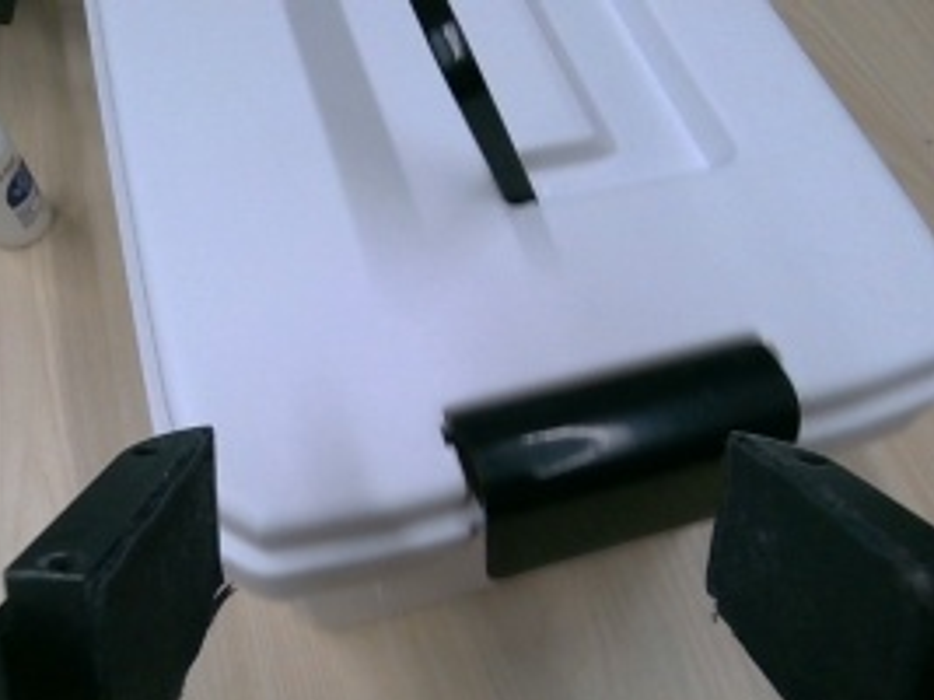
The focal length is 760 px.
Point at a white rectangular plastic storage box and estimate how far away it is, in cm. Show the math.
Location: (369, 302)
Endpoints: (139, 323), (906, 202)
Span in the image = √((906 − 139)² + (323 − 202)²) = 776 px
True span ≈ 17.4 cm
Distance from the camera = focal length × true span ÷ span in the image = 760 × 17.4 ÷ 776 = 17.0 cm
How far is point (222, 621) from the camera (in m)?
0.27
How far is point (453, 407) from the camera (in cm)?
14.9
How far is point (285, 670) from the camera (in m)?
0.27
